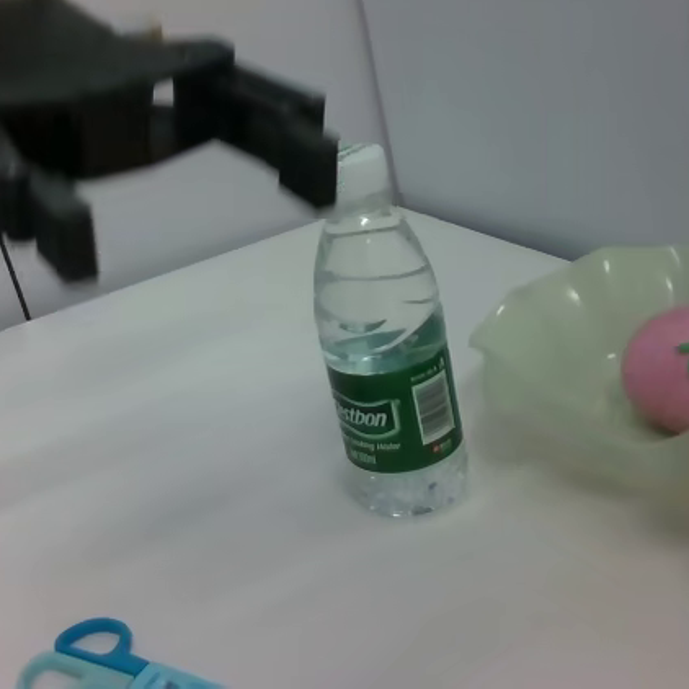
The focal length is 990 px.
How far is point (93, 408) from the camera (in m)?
0.673
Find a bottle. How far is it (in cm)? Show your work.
Pixel: (377, 306)
Opposite edges: (345, 149), (419, 512)
Size in pixels = sqrt((419 - 345)**2 + (512 - 149)**2) = 370 px
True size ~ 17.8 cm
Depth = focal length * true size / size in pixels = 990 * 17.8 / 370 = 47.6 cm
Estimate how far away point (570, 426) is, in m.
0.451
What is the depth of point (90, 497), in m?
0.564
